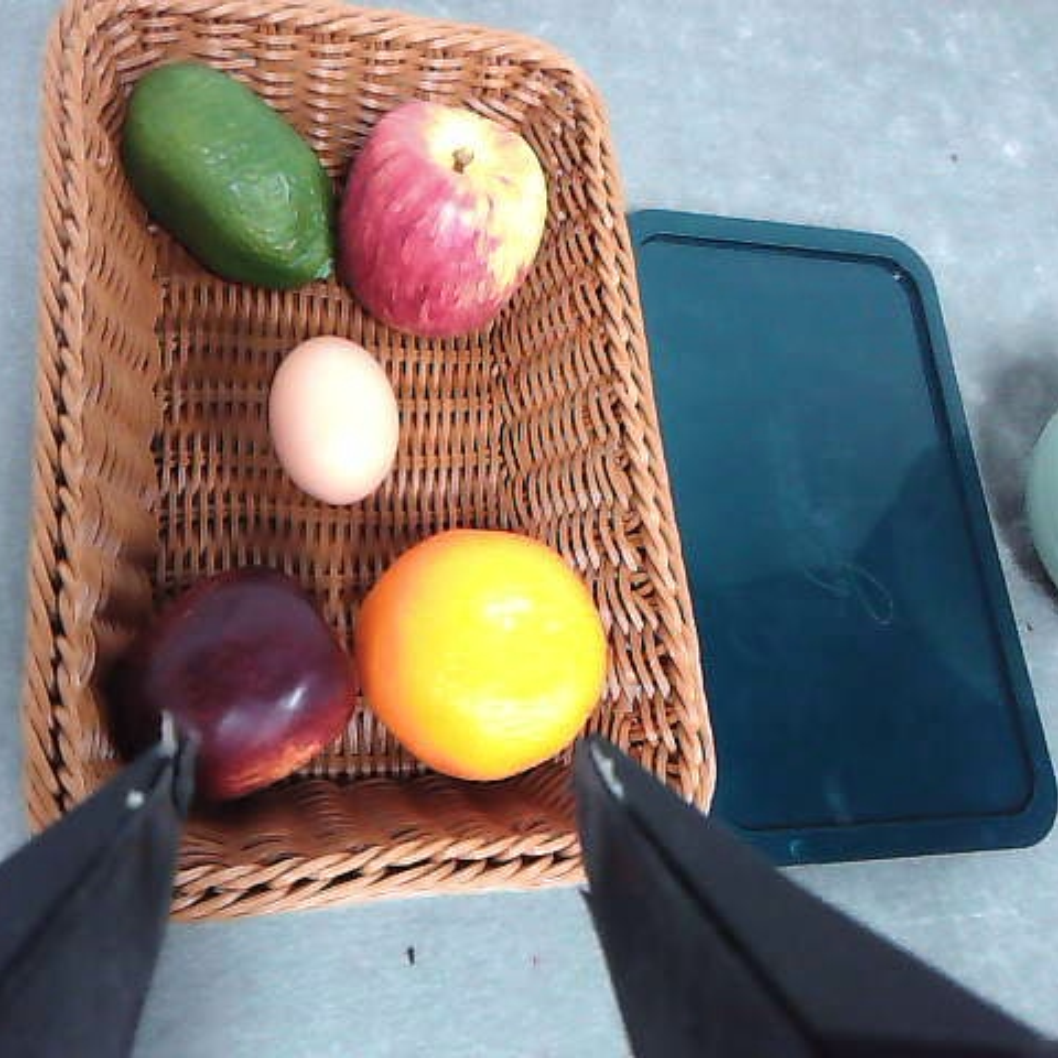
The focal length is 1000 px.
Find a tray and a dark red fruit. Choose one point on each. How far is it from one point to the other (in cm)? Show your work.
Tray: pixel (827, 532), depth: about 41.5 cm
Dark red fruit: pixel (243, 682), depth: about 26.9 cm
Gap in the image plane: about 22.3 cm
Depth gap = 41.5 - 26.9 = 14.6 cm
Straight-line distance = sqrt(gap in the image plane^2 + depth gap^2) = sqrt(22.3^2 + 14.6^2) = 26.7 cm
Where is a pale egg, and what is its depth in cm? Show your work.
Location: (336, 422)
Opposite edges: (335, 338), (335, 505)
Apparent size = 505 - 338 = 167 px
True size: about 5.7 cm
Depth = focal length * true size / apparent size = 1000 * 5.7 / 167 = 34.1 cm
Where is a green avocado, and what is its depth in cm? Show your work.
Location: (228, 175)
Opposite edges: (178, 238), (285, 122)
Apparent size = sqrt((285 - 178)^2 + (238 - 122)^2) = 158 px
True size: about 5.4 cm
Depth = focal length * true size / apparent size = 1000 * 5.4 / 158 = 34.2 cm
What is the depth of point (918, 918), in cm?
37.7
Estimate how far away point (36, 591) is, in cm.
26.9
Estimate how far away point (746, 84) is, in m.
0.488
